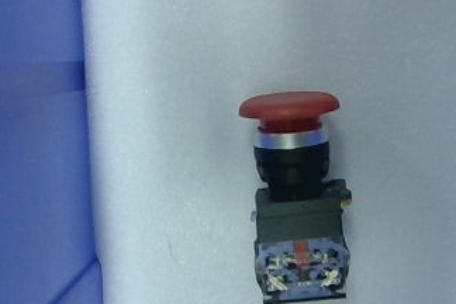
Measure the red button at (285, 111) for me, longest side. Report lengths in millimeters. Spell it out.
Thirty-three millimetres
